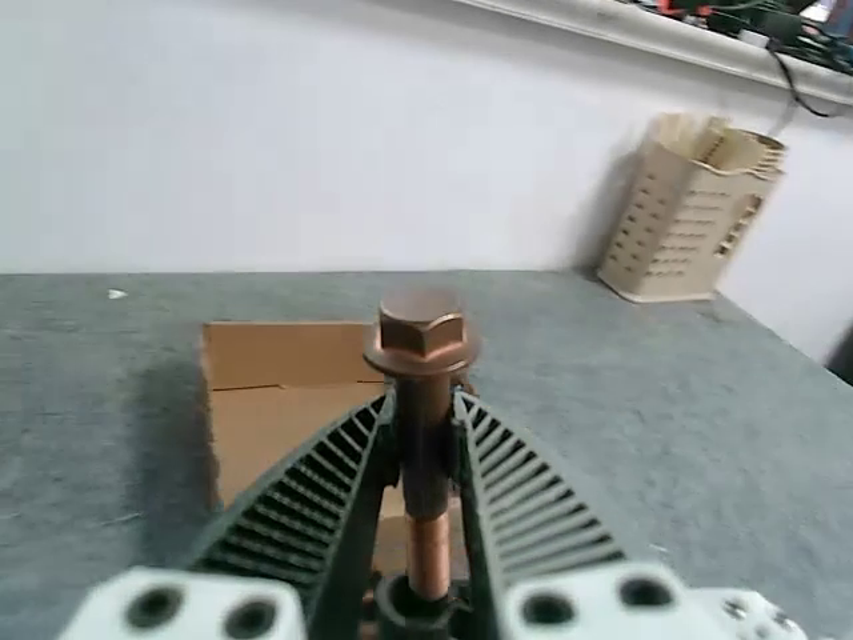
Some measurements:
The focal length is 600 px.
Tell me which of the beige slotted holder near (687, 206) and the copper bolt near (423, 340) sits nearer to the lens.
copper bolt
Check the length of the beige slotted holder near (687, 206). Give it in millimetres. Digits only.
219
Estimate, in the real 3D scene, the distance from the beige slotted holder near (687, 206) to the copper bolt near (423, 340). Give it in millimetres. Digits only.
607
